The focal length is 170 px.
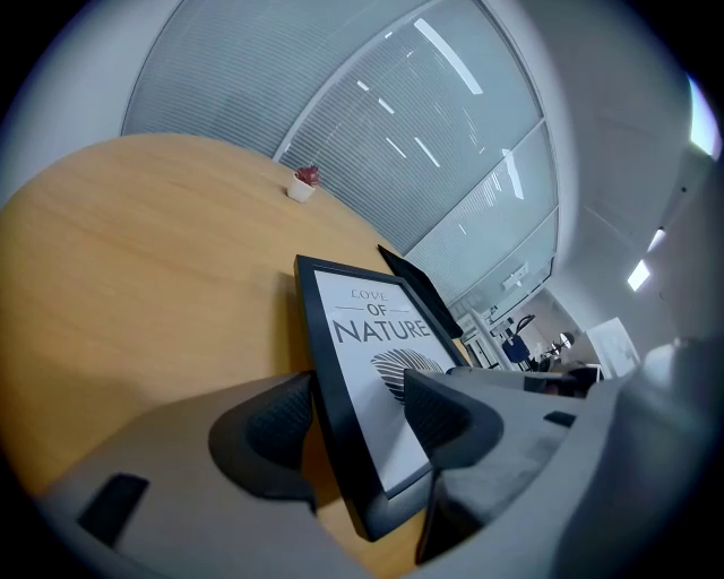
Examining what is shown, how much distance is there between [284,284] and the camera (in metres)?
0.179

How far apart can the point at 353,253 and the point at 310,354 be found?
0.307 meters

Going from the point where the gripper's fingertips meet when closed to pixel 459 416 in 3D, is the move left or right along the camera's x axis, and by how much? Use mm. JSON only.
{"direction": "right", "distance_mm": 29}

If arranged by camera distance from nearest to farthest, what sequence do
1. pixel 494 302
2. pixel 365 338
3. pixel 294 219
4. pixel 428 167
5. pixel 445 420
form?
1. pixel 445 420
2. pixel 365 338
3. pixel 294 219
4. pixel 428 167
5. pixel 494 302

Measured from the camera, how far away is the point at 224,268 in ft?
0.445

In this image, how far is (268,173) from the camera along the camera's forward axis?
381 millimetres

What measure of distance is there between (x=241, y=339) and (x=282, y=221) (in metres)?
0.223

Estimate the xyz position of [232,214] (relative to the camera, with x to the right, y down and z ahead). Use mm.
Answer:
(-173, -104, 189)

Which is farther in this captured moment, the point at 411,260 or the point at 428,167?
the point at 411,260

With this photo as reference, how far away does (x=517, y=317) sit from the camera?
9.303 feet

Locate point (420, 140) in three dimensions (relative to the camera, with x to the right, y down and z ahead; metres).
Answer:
(0.354, -0.891, 0.791)

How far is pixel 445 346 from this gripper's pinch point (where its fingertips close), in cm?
9.4

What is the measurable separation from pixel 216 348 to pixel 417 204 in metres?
1.277

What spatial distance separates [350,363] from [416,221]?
1278 mm

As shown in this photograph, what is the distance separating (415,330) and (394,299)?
0.034 metres

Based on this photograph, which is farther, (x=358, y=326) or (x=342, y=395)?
(x=358, y=326)

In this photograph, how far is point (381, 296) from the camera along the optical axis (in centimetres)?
15.1

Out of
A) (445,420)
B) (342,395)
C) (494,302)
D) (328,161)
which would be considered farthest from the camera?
(494,302)

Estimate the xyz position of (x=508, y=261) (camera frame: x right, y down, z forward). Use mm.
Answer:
(1811, -356, 1700)

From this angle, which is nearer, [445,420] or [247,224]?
[445,420]

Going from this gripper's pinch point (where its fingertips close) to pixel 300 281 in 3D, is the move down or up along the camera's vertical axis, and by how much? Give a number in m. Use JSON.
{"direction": "up", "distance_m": 0.061}

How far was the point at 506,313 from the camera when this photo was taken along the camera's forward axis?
263.5 centimetres

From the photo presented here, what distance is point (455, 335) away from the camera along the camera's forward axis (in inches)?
17.92

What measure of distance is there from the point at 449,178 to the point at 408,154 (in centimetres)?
34.6

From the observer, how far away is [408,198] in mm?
1045

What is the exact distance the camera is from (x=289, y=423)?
0.204ft

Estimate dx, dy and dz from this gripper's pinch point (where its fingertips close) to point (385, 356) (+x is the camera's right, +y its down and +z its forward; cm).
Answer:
(0.9, -0.7, 0.5)
